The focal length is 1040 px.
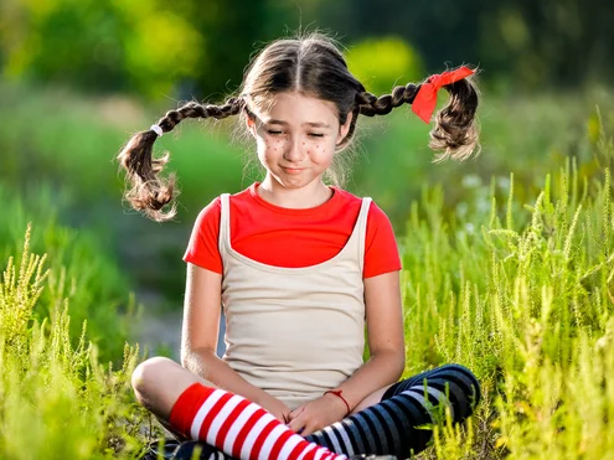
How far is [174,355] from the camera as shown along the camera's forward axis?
4.92 m

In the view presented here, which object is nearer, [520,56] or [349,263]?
[349,263]

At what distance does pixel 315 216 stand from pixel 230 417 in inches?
29.6

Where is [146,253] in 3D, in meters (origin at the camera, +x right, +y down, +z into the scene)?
(-1.39, 0.20, 9.03)

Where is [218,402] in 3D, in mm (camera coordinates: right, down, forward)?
(-214, 420, 2534)

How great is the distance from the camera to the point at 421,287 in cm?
388

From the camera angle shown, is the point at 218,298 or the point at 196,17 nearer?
the point at 218,298

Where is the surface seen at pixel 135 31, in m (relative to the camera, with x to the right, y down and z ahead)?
(-6.39, -7.40, 38.84)

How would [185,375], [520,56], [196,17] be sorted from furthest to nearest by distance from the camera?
[196,17], [520,56], [185,375]

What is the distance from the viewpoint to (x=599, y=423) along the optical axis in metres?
2.09

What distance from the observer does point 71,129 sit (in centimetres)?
1196

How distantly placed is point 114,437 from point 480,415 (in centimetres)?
102

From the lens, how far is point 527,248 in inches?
114

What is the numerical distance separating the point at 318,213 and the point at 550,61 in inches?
924

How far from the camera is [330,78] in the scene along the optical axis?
118 inches

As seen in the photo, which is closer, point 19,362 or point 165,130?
point 19,362

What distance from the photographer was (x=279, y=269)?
9.65 ft

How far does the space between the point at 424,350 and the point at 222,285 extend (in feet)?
2.95

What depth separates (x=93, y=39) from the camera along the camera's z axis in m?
40.5

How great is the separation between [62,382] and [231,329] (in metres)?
0.60

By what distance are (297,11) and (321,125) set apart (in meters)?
36.3

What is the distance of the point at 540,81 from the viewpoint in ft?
77.4

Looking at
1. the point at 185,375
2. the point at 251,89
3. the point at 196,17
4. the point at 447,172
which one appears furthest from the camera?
the point at 196,17
